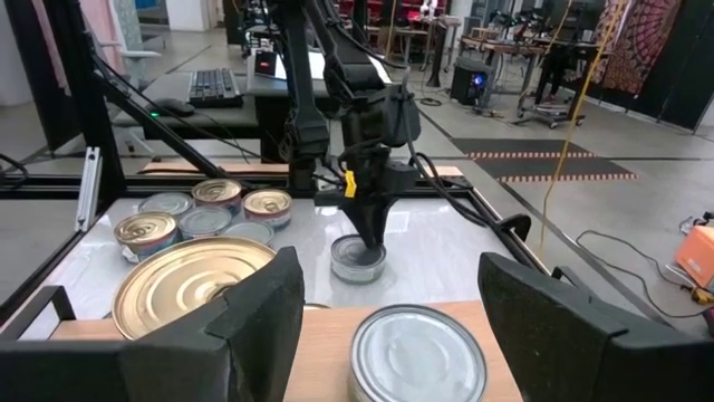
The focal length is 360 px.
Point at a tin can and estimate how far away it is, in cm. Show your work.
Location: (417, 362)
Endpoints: (350, 353), (482, 353)
Size in the image = 482 - 350 = 132 px
Actual size ≈ 7.8 cm
Depth = focal length * actual size / size in the image = 360 * 7.8 / 132 = 21.3 cm
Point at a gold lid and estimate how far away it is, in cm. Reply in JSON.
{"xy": [186, 274], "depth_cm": 20.3}
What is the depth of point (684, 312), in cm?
186.9
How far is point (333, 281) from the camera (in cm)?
55.6
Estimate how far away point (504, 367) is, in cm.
26.0
